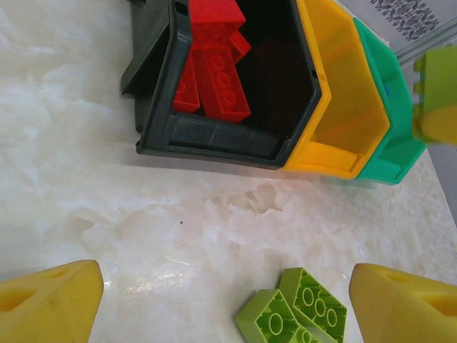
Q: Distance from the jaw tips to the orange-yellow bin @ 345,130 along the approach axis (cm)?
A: Around 22.9 cm.
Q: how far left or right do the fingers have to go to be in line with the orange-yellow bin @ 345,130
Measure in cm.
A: Right: 13.1 cm.
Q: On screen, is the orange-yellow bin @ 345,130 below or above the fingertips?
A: Above.
